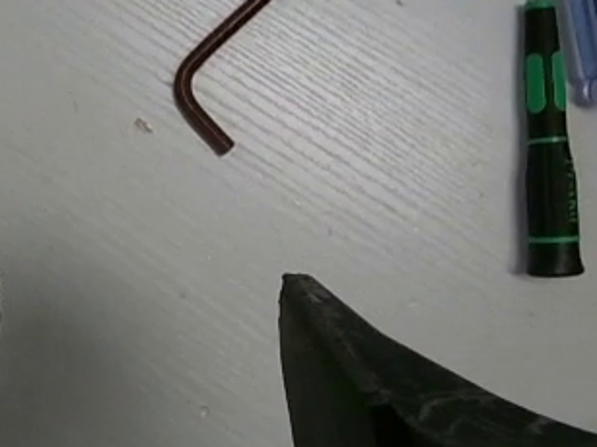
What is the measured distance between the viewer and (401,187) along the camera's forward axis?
11.25 inches

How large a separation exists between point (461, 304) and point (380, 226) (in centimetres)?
4.2

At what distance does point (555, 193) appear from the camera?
28.3 centimetres

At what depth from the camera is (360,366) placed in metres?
0.098

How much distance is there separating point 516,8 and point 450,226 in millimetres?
82

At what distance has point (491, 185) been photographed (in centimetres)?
29.2

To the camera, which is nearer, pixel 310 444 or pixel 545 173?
pixel 310 444

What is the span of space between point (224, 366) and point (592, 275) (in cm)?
13.9

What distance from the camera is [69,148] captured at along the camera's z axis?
10.26 inches

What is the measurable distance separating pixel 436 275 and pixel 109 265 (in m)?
0.119

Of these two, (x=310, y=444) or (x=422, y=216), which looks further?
(x=422, y=216)

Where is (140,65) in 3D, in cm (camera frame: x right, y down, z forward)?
(-5.5, -5.6, 26.4)

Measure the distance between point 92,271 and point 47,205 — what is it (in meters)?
0.028

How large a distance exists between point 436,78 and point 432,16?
0.022 m

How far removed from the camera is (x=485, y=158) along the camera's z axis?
0.291 m

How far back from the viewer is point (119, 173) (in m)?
0.265

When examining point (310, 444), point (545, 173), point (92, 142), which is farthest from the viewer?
point (545, 173)

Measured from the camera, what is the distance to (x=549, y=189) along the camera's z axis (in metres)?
0.283

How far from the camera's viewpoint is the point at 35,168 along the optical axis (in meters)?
0.259

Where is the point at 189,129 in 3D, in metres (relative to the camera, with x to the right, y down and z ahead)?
(-0.039, -0.034, 0.269)

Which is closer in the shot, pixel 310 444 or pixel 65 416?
pixel 310 444

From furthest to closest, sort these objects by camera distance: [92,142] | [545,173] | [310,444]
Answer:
[545,173]
[92,142]
[310,444]

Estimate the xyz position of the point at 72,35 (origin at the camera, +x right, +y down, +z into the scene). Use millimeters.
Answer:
(-79, -66, 258)
